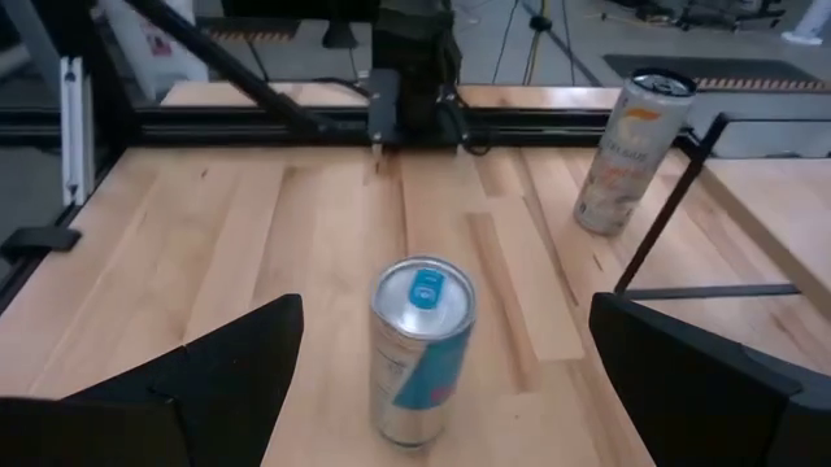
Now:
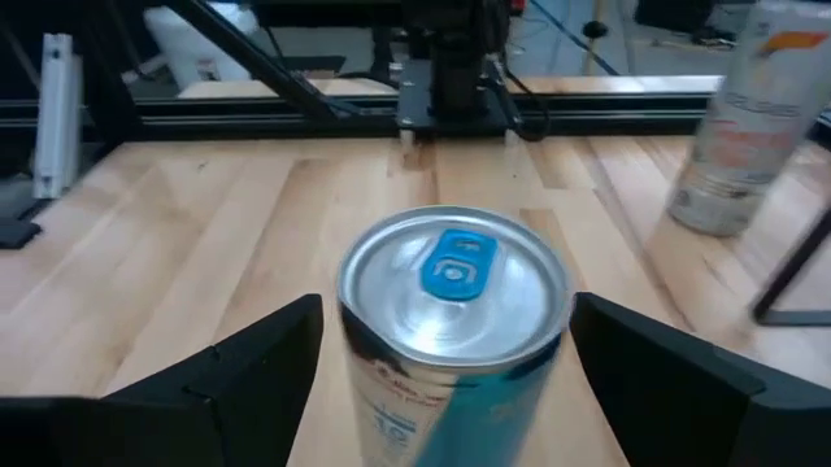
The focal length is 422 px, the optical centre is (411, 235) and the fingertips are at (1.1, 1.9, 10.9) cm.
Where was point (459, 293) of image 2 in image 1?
[427, 305]
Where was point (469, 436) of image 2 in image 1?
[429, 368]
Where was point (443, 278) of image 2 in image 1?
[419, 297]
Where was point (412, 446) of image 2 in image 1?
[404, 375]
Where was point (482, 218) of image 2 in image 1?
[438, 262]
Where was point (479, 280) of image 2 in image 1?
[436, 298]
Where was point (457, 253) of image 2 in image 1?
[426, 283]
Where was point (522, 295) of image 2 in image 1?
[456, 304]
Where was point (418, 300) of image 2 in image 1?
[408, 307]
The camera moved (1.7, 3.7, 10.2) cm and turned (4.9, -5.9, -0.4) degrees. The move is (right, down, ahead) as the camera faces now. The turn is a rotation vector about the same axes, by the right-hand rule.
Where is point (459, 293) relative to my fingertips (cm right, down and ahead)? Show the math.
In image 1: (427, 305)
Lens distortion: small
Corrected for the turn = (427, 305) rotated by (-4.9, 5.9, 0.4) degrees = (471, 344)
Shift in y = 344 - 293 = 51 px
Pixels from centre = 344 - 235 = 109 px
Depth = (focal length * move down - pixels from centre * move ahead) / shift = (422 * 3.7 - 109 * 10.2) / 51 = (1561.4 - 1111.8) / 51 = 449.6 / 51 = 8.8 cm
Right of the camera = (x - centre x) * depth / focal length = (459 - 411) * 8.8 / 422 = 1.0 cm
Down from the camera = (y - centre y) * depth / focal length = (293 - 235) * 8.8 / 422 = 1.2 cm
Offset = (right, down, depth) - fingertips = (1.0, 1.2, 8.8) - (1.1, 1.9, 10.9) = (-0.1, -0.7, -2.1) cm
Between the fingers? maybe
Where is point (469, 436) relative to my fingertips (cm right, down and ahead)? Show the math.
In image 1: (429, 368)
Lens distortion: small
Corrected for the turn = (429, 368) rotated by (-4.9, 5.9, 0.4) degrees = (473, 411)
Shift in y = 411 - 436 = -25 px
Pixels from centre = 411 - 235 = 176 px
Depth = (focal length * move down - pixels from centre * move ahead) / shift = (422 * 3.7 - 176 * 10.2) / (-25) = (1561.4 - 1795.2) / (-25) = -233.8 / (-25) = 9.4 cm
Right of the camera = (x - centre x) * depth / focal length = (469 - 411) * 9.4 / 422 = 1.3 cm
Down from the camera = (y - centre y) * depth / focal length = (436 - 235) * 9.4 / 422 = 4.5 cm
Offset = (right, down, depth) - fingertips = (1.3, 4.5, 9.4) - (1.1, 1.9, 10.9) = (0.2, 2.6, -1.5) cm
Between the fingers? no
